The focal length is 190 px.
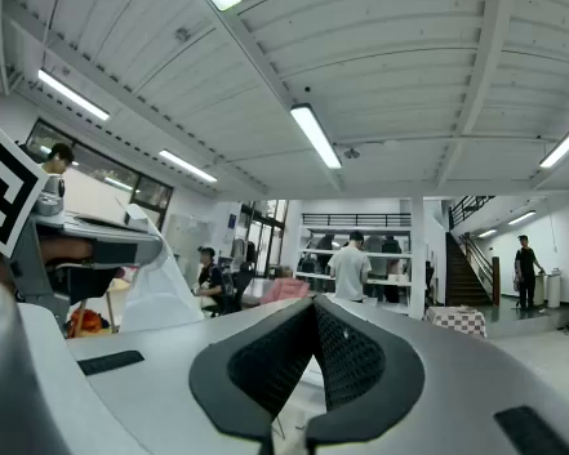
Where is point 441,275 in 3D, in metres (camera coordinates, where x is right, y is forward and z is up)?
(3.895, 3.948, -1.325)

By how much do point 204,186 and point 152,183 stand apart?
1.369 metres

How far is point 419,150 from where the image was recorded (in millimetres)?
2168

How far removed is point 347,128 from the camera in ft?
7.024

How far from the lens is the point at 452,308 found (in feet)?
6.623

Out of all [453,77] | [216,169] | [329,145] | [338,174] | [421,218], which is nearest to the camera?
[453,77]

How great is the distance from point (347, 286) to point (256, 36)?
104.35 inches

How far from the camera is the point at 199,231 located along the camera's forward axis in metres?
4.922

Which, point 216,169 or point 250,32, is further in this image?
point 216,169

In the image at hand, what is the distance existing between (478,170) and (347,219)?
3910 millimetres

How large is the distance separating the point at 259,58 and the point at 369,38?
36.45 inches

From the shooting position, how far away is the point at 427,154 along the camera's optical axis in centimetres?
220.2

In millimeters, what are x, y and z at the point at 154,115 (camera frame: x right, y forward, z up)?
(-1938, 2332, 1539)

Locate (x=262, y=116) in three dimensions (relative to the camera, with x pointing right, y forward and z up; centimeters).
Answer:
(-30.8, 221.4, 137.4)

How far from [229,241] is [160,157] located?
3176 mm

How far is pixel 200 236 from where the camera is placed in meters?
4.966

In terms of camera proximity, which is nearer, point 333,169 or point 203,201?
point 333,169

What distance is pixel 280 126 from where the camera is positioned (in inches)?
93.32

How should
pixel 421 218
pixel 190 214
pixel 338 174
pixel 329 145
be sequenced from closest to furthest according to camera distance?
pixel 329 145 → pixel 421 218 → pixel 338 174 → pixel 190 214

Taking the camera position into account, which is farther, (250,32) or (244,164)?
(244,164)

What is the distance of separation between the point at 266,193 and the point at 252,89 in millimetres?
3006

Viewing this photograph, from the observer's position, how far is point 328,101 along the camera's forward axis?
1775 millimetres

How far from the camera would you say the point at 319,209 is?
6300 millimetres
